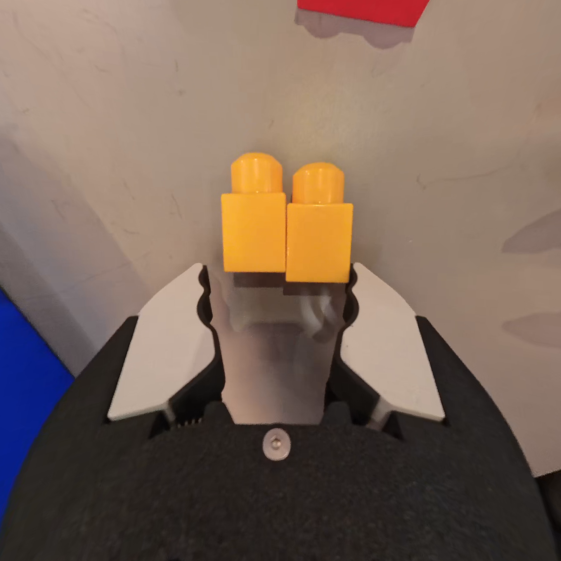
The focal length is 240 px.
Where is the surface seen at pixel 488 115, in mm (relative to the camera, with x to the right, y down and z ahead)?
(114, -90, 129)

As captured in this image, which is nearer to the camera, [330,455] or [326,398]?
[330,455]

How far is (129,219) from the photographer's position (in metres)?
0.15

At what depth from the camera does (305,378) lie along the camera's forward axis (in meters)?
0.16

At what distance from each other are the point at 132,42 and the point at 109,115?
4.2cm

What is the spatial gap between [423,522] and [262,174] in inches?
4.82

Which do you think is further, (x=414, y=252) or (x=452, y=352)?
(x=414, y=252)

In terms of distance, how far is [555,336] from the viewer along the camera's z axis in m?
0.14

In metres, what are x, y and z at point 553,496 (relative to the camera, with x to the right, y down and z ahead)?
(0.193, 0.152, 0.166)

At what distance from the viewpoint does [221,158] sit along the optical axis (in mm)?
141

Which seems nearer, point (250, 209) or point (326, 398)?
point (250, 209)

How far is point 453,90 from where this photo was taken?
0.420 feet

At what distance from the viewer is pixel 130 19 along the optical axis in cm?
13.2

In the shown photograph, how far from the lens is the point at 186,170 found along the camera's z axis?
0.14 metres

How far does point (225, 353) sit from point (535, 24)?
251mm

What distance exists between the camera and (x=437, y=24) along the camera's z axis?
0.405ft

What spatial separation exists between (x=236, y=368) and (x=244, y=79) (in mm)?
177
